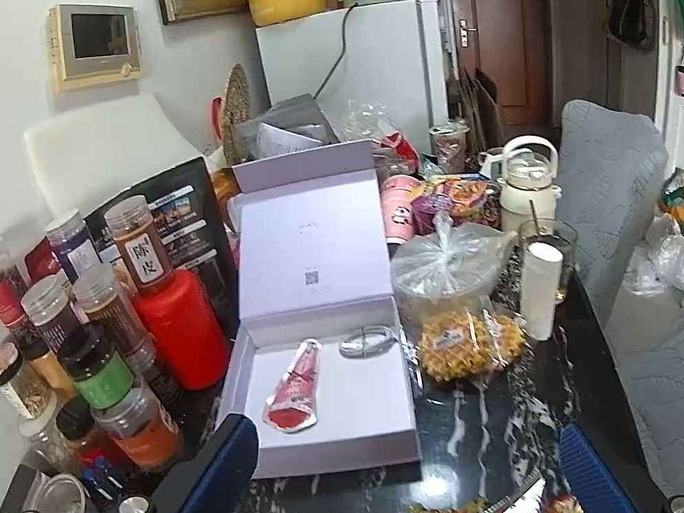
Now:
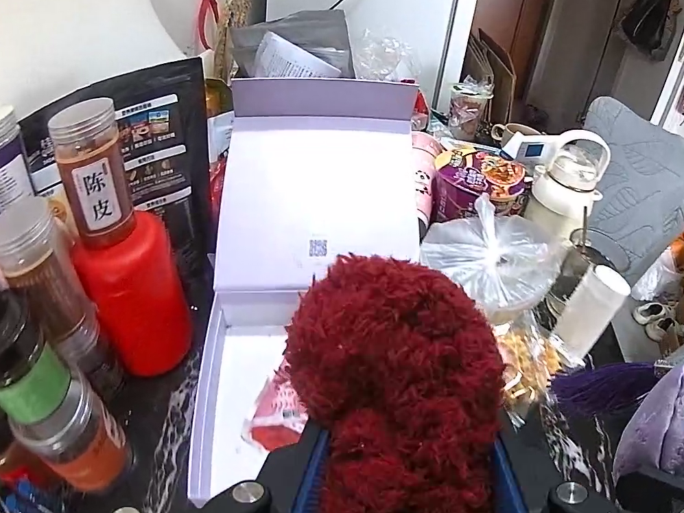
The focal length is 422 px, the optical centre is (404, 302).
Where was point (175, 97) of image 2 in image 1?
[191, 187]
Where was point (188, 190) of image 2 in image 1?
[213, 252]
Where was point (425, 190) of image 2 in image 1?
[405, 221]
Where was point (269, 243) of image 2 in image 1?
[276, 280]
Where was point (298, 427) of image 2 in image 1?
[303, 408]
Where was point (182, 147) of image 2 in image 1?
[203, 222]
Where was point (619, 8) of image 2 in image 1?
[608, 9]
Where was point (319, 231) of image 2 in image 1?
[311, 265]
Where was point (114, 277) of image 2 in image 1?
[162, 313]
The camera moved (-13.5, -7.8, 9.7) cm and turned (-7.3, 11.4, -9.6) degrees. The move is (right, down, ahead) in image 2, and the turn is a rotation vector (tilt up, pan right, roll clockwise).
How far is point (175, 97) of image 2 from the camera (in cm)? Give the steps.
Match in image 1: (191, 187)
Lens distortion: too large to triangulate
Depth: about 33.5 cm
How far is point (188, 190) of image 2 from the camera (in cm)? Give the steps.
Match in image 1: (213, 252)
Lens distortion: too large to triangulate
Depth: about 39.5 cm
